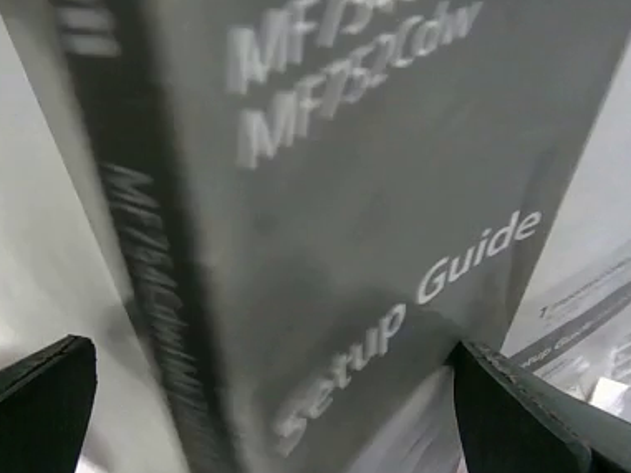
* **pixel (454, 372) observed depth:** 6 inches
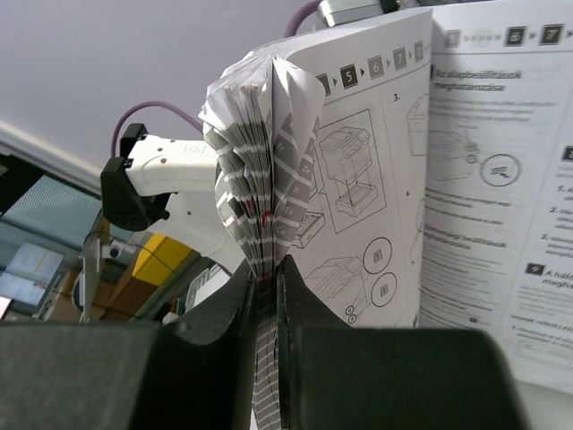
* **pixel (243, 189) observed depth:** 4 inches
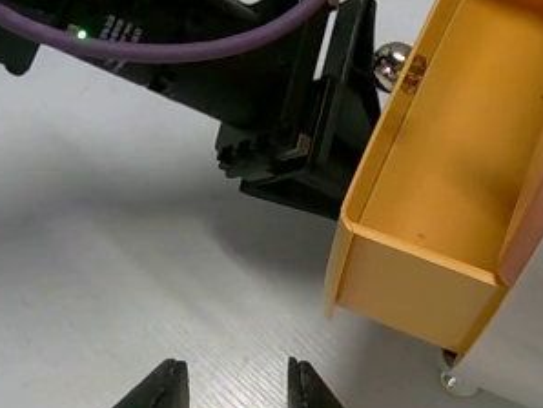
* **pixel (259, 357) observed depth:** 16 inches
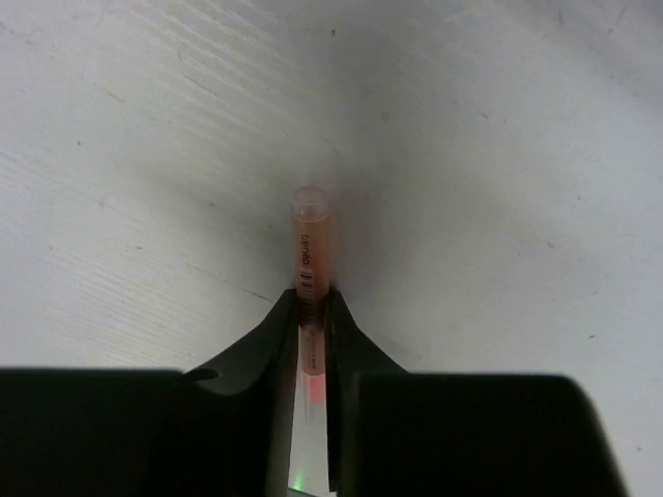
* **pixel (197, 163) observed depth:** 5 inches
